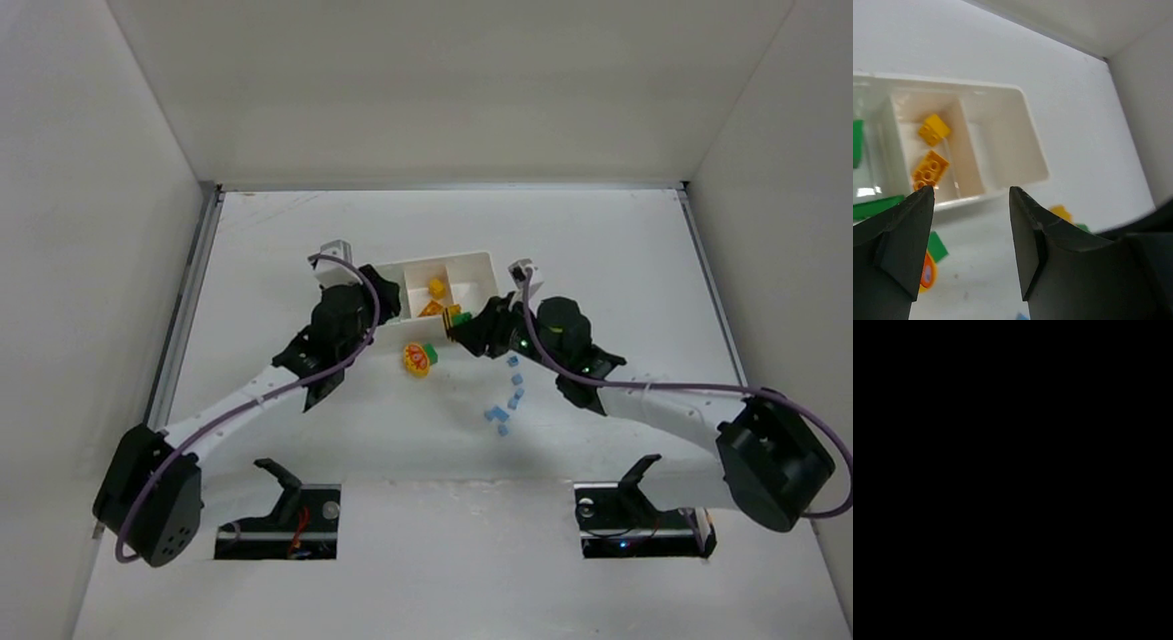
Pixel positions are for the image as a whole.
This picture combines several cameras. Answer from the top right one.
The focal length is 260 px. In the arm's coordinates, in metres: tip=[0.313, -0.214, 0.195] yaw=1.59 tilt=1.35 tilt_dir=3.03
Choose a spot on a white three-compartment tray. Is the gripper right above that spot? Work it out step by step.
White three-compartment tray: pixel (1034, 142)
Spot straight below the gripper: (893, 237)
Gap right in the image ≈ 0.144 m
Gap up in the image ≈ 0.122 m
Image right, in the arm's axes = (cos(yaw), sin(yaw)) = (cos(1.59), sin(1.59)) = (-0.019, 1.000)
Image up, in the arm's axes = (-sin(yaw), cos(yaw)) = (-1.000, -0.019)
Move = gap right · image right + gap up · image up = 0.144 · (-0.019, 1.000) + 0.122 · (-1.000, -0.019) = (-0.125, 0.142) m
New position = tip + move = (0.313, -0.214) + (-0.125, 0.142) = (0.188, -0.072) m
Length of the move = √((-0.125)² + 0.142²) = 0.189 m
Lined up (within 0.02 m)? 0.189 ≥ 0.02, so no
